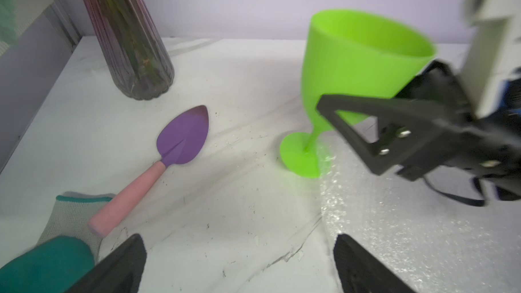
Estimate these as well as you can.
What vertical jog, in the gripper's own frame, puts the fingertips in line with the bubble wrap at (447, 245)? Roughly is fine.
down 0.15 m
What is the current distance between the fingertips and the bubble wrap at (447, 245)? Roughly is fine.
about 0.33 m
